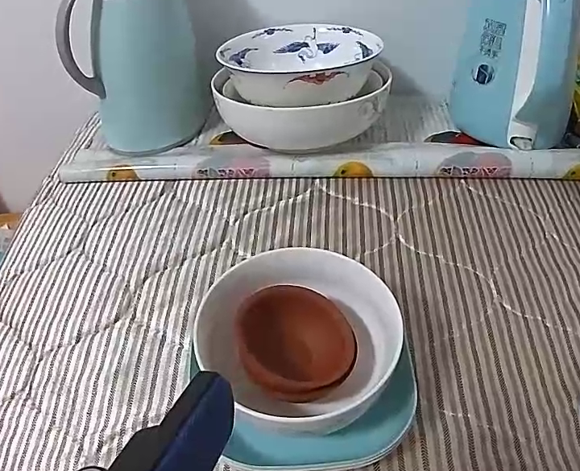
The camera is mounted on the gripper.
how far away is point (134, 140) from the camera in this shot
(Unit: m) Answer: Roughly 0.54 m.
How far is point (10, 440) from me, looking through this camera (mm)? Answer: Roughly 310 mm.
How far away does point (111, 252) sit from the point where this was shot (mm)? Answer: Roughly 446 mm.
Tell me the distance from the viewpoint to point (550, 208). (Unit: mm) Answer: Roughly 447 mm.
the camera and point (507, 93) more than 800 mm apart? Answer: No.
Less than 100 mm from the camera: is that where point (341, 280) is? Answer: No.
